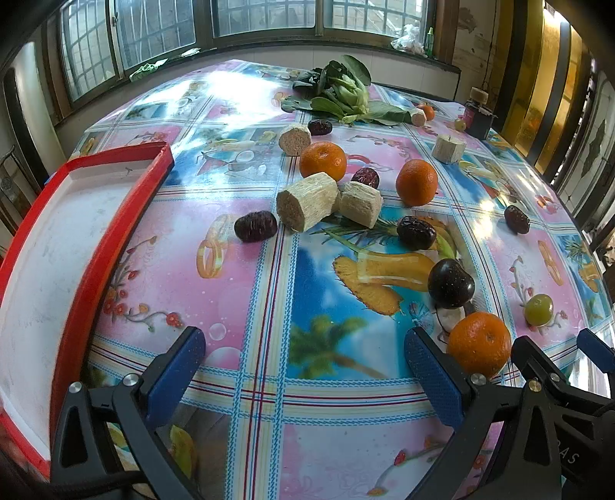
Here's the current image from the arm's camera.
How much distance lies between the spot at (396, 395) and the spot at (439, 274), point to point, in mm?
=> 64 millimetres
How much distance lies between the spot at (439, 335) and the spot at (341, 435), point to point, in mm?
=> 71 millimetres
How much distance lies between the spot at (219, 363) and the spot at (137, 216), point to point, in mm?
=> 126 millimetres
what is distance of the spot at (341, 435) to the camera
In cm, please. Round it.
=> 8 centimetres
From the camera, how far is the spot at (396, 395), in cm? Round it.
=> 9 centimetres
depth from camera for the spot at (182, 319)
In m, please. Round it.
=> 0.11 metres
